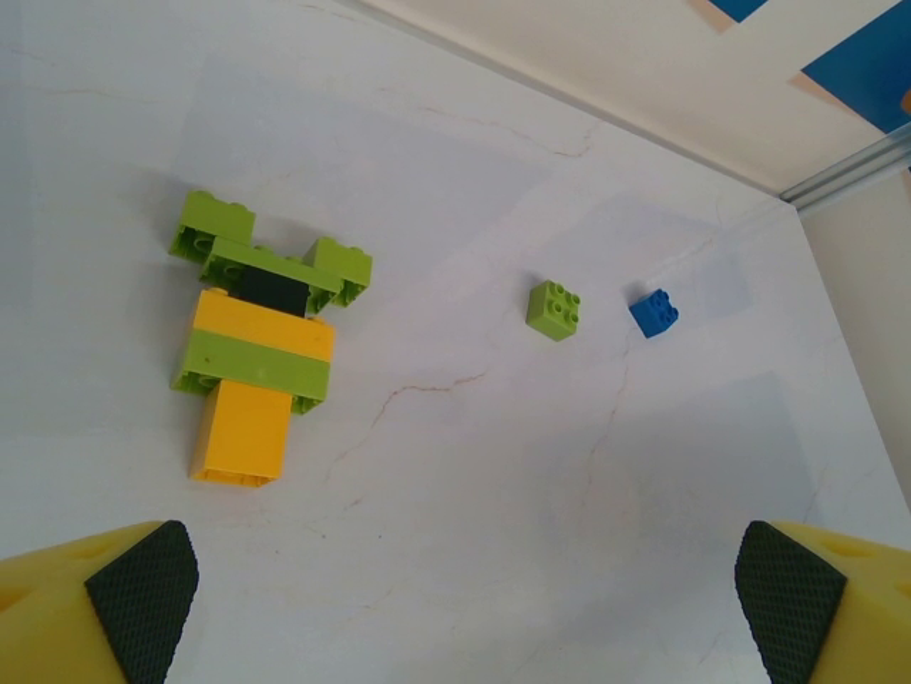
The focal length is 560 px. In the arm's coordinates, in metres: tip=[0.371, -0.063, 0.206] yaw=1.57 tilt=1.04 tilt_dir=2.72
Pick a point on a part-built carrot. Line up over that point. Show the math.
Part-built carrot: pixel (256, 356)
Where the gripper would land: (209, 592)
Error right in the picture ≈ -0.005 m (measured in the arm's xy plane; from this camera angle, the point appears right of the landing spot)
Error up in the picture ≈ 0.093 m
Picture right, in the arm's axes = (cos(yaw), sin(yaw)) = (cos(1.57), sin(1.57)) = (0.001, 1.000)
Picture up, in the arm's axes = (-sin(yaw), cos(yaw)) = (-1.000, 0.001)
Move = error right * picture right + error up * picture up = -0.005 * (0.001, 1.000) + 0.093 * (-1.000, 0.001) = (-0.093, -0.005) m
New position = tip + move = (0.371, -0.063) + (-0.093, -0.005) = (0.278, -0.068) m
Length of the move = sqrt((-0.093)^2 + (-0.005)^2) = 0.093 m
Already lined up (within 0.02 m)? 0.093 >= 0.02, so no
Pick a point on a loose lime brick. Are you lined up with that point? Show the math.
Loose lime brick: pixel (553, 309)
Where the gripper would land: (209, 592)
Error right in the picture ≈ 0.187 m
Error up in the picture ≈ 0.182 m
Picture right, in the arm's axes = (cos(yaw), sin(yaw)) = (cos(1.57), sin(1.57)) = (0.001, 1.000)
Picture up, in the arm's axes = (-sin(yaw), cos(yaw)) = (-1.000, 0.001)
Move = error right * picture right + error up * picture up = 0.187 * (0.001, 1.000) + 0.182 * (-1.000, 0.001) = (-0.182, 0.187) m
New position = tip + move = (0.371, -0.063) + (-0.182, 0.187) = (0.189, 0.124) m
Length of the move = sqrt((-0.182)^2 + 0.187^2) = 0.261 m
Lined up (within 0.02 m)? 0.261 >= 0.02, so no
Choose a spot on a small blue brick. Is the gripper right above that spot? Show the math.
Small blue brick: pixel (654, 312)
Where the gripper would land: (209, 592)
Error right in the picture ≈ 0.309 m
Error up in the picture ≈ 0.219 m
Picture right, in the arm's axes = (cos(yaw), sin(yaw)) = (cos(1.57), sin(1.57)) = (0.001, 1.000)
Picture up, in the arm's axes = (-sin(yaw), cos(yaw)) = (-1.000, 0.001)
Move = error right * picture right + error up * picture up = 0.309 * (0.001, 1.000) + 0.219 * (-1.000, 0.001) = (-0.219, 0.309) m
New position = tip + move = (0.371, -0.063) + (-0.219, 0.309) = (0.152, 0.246) m
Length of the move = sqrt((-0.219)^2 + 0.309^2) = 0.379 m
Lined up (within 0.02 m)? 0.379 >= 0.02, so no
